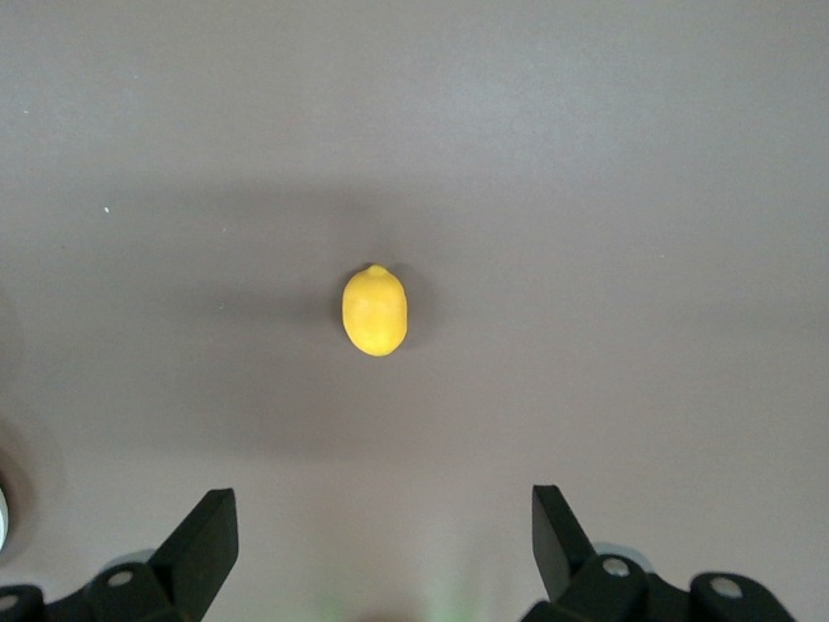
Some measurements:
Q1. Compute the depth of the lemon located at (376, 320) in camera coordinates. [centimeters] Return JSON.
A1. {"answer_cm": 46.9}

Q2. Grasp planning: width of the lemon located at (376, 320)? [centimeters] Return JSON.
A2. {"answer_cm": 6.0}

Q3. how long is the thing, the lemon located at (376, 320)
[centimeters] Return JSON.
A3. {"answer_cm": 8.7}

